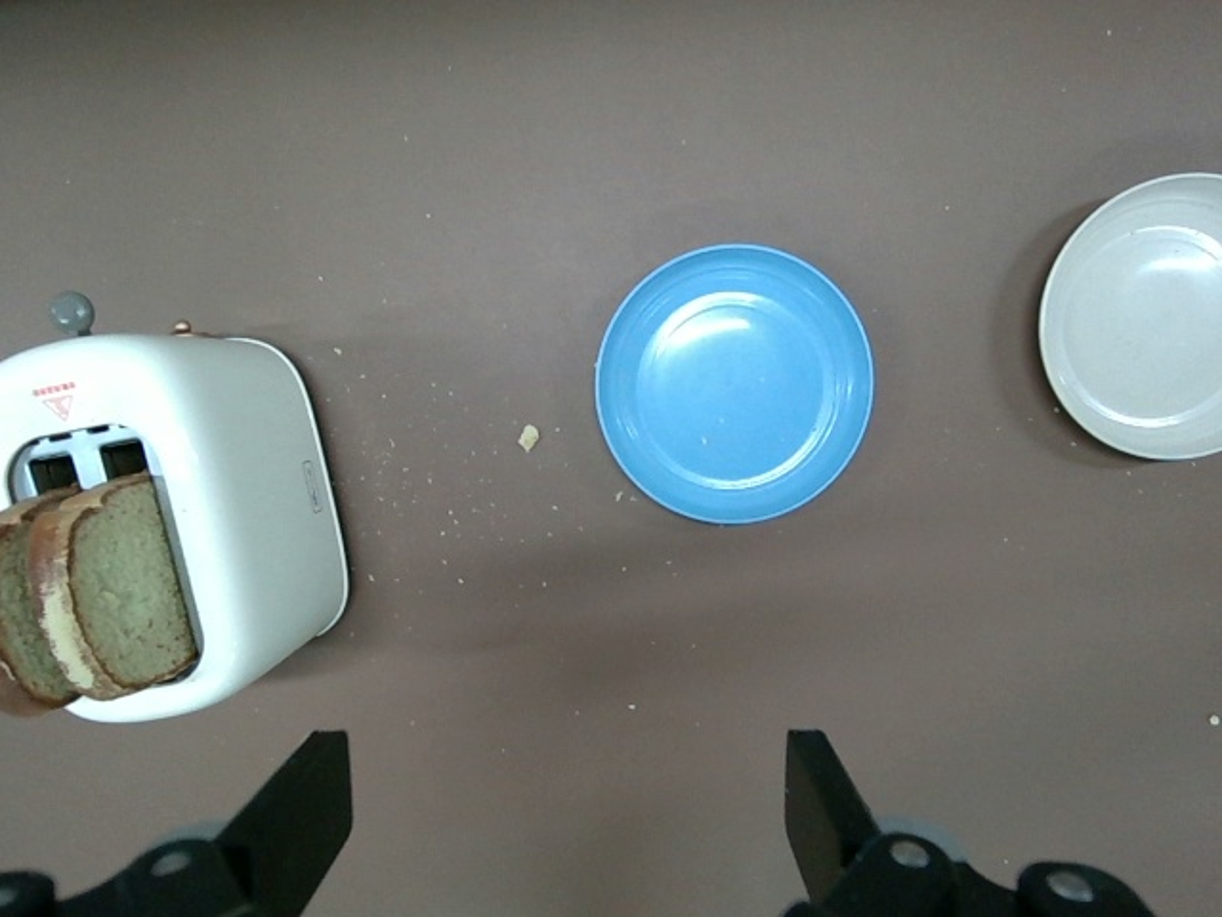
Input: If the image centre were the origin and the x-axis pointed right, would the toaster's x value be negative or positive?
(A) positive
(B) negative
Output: B
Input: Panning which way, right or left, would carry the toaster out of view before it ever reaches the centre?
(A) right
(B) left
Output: A
